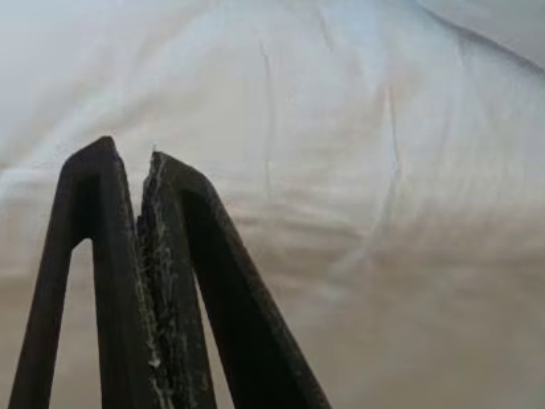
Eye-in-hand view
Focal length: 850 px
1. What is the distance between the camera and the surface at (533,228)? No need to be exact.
40 cm
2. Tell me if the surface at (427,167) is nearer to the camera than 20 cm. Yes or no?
No
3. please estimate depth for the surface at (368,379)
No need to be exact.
44 cm
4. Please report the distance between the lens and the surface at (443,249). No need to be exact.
40 cm
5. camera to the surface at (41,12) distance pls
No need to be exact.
41 cm
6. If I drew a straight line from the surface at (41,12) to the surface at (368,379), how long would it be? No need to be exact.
24 cm
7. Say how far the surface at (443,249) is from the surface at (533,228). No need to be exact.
4 cm
